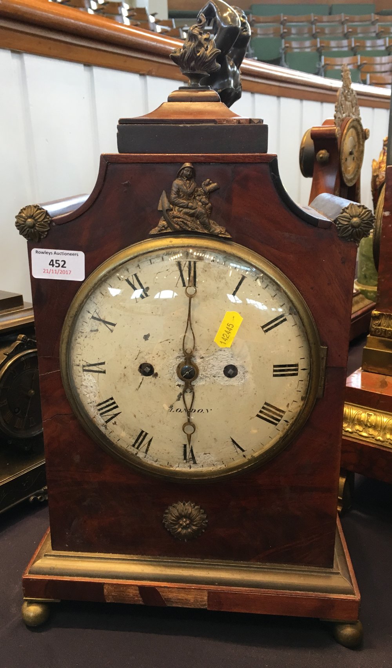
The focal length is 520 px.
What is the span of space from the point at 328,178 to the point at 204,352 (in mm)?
1256

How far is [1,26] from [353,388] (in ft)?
4.31

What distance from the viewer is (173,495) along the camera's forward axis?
0.87 meters

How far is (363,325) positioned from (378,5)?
6255 millimetres

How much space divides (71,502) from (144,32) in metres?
1.69

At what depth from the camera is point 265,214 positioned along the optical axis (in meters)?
0.75

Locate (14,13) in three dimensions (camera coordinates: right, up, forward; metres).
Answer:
(-0.49, 0.86, 1.40)

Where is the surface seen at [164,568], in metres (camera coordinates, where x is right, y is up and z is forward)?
(-0.05, -0.40, 0.88)

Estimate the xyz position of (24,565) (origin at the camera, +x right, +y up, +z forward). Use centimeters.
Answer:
(-35, -47, 105)

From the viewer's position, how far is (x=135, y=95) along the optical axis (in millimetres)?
1882

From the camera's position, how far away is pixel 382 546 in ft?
3.59

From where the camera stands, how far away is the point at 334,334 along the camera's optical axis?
0.79 metres

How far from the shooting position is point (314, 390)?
79 cm

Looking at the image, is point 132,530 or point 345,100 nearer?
point 132,530

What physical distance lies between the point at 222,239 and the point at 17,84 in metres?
1.09

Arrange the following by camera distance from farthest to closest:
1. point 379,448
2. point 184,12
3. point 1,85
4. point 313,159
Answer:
point 184,12 → point 313,159 → point 1,85 → point 379,448

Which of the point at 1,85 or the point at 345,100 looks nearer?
the point at 1,85

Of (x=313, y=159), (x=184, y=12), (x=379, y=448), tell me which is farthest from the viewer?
(x=184, y=12)

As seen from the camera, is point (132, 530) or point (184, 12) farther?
point (184, 12)

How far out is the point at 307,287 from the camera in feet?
2.53

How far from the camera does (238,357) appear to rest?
78cm

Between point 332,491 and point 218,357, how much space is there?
0.30 m

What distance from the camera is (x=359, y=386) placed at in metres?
1.16
